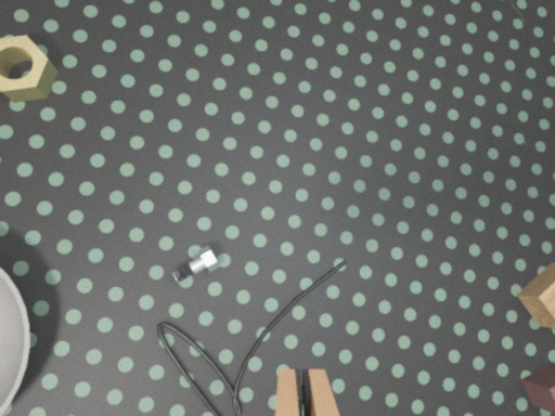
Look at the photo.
Along the tool axis, the nut at pixel x=35, y=80 sits beyond the tool tip by 17.2 cm.
Lining the jaws up with the nut at pixel x=35, y=80 requires a translation of 17.6 cm left and 11.1 cm up.
In the wrist camera image, the vertical offset of point x=85, y=386 from the gripper's pointing line is 9.3 cm down.
